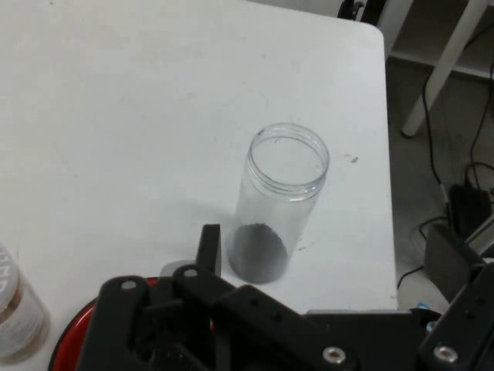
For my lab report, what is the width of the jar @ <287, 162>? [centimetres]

5.9 centimetres

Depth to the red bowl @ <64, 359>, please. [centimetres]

36.3 centimetres

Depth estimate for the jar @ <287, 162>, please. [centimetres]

36.0 centimetres

